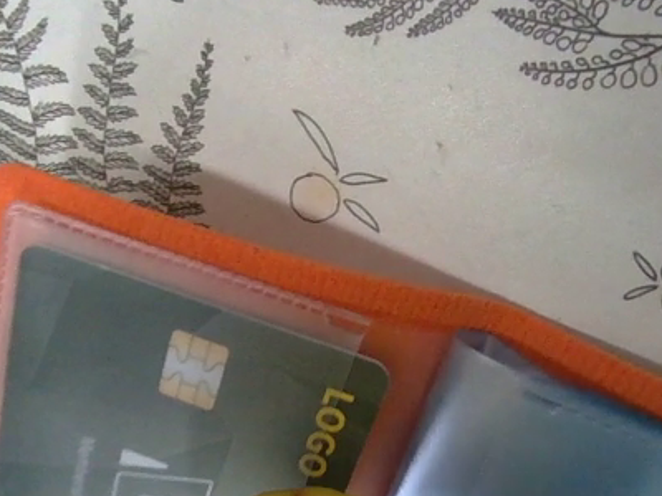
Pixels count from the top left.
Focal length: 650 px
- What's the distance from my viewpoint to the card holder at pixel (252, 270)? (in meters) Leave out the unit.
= 0.092
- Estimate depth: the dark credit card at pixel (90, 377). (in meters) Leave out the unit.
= 0.094
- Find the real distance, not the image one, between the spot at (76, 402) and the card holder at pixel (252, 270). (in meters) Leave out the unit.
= 0.035
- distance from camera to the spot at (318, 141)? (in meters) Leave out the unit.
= 0.101
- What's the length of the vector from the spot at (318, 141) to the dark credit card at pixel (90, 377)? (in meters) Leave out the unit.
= 0.050
